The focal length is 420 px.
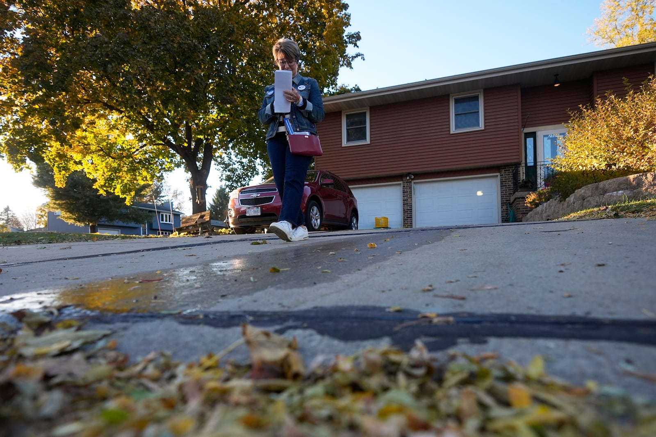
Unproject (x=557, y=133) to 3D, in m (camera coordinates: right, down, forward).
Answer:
(7.46, -2.75, 13.59)

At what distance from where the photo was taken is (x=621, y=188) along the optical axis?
274 inches

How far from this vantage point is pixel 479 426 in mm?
825

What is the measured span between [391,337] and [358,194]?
14.3m

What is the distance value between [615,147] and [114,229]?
45.9 m

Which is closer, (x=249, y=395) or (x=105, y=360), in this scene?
(x=249, y=395)

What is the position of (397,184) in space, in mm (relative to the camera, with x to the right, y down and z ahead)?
(2485, -1231, 14977)

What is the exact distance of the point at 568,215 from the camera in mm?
7523

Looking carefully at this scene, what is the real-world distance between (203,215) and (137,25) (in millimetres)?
6543

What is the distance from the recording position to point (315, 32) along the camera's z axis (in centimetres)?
1645

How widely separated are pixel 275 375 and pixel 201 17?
49.5 feet

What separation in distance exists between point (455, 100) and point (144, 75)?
33.2ft

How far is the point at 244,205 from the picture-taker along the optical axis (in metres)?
8.75

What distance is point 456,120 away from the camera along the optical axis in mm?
14352

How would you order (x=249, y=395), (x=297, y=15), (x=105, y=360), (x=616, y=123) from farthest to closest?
(x=297, y=15)
(x=616, y=123)
(x=105, y=360)
(x=249, y=395)

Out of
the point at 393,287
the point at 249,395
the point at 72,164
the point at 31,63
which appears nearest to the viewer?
the point at 249,395

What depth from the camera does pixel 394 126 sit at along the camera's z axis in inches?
592

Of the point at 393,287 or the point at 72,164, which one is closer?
the point at 393,287

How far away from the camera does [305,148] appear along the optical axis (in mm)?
4125

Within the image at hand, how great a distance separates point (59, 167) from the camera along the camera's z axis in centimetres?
1938

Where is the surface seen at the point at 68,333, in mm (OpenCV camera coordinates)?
(-898, 401, 1451)

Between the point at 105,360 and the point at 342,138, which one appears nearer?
the point at 105,360

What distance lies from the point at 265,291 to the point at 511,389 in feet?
4.29
